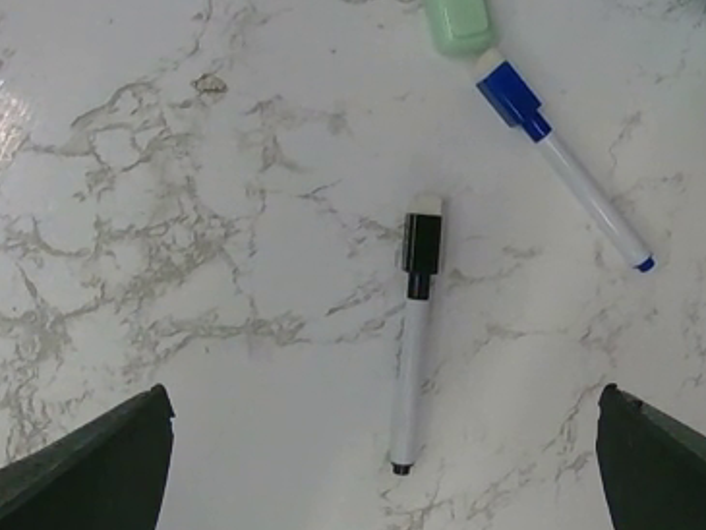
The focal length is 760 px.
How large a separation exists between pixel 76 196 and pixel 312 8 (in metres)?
0.115

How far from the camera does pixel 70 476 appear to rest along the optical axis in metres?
0.105

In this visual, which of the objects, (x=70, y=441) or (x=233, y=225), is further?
(x=233, y=225)

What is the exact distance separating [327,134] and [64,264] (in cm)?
11.1

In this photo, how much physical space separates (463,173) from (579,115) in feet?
0.180

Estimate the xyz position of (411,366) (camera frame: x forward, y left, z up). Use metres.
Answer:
(0.302, -0.024, -0.041)

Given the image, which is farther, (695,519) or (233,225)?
(233,225)

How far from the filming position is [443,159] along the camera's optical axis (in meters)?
0.305

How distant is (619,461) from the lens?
0.131 meters

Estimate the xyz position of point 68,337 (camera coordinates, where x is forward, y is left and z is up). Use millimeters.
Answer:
(292, 108, -28)

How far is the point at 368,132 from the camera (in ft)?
0.988

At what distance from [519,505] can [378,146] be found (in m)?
0.161

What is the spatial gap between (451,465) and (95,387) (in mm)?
145

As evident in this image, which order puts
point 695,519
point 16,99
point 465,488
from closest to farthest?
1. point 695,519
2. point 16,99
3. point 465,488

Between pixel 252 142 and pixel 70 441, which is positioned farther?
pixel 252 142

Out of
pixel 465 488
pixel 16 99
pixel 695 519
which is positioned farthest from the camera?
pixel 465 488

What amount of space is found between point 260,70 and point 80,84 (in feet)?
0.218

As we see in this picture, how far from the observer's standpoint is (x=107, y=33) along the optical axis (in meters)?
0.290

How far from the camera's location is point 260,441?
30.1 centimetres

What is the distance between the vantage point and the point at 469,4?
0.288m

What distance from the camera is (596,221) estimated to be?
1.022 ft

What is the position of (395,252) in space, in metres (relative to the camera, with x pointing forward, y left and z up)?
(0.304, -0.017, 0.005)

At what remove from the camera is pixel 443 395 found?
1.012 ft
